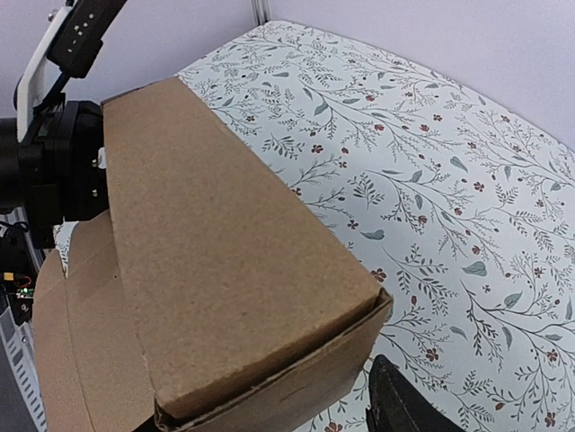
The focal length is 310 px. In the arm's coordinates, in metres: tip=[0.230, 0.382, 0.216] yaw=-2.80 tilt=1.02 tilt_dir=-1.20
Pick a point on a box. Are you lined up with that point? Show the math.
Box: at (210, 301)
Going straight down, the gripper lands at: (292, 372)
Gap right in the image ≈ -0.014 m
Gap up in the image ≈ 0.010 m
Image right, in the arm's axes = (cos(yaw), sin(yaw)) = (cos(-2.80), sin(-2.80)) = (-0.942, -0.335)
Image up, in the arm's axes = (-sin(yaw), cos(yaw)) = (0.335, -0.942)
Move = gap right × image right + gap up × image up = -0.014 × (-0.942, -0.335) + 0.010 × (0.335, -0.942) = (0.017, -0.005) m
Goal = tip + move = (0.230, 0.382) + (0.017, -0.005) = (0.247, 0.377) m
Length of the move = √(0.017² + (-0.005)²) = 0.018 m
Lined up (within 0.02 m)? 0.018 < 0.02, so yes
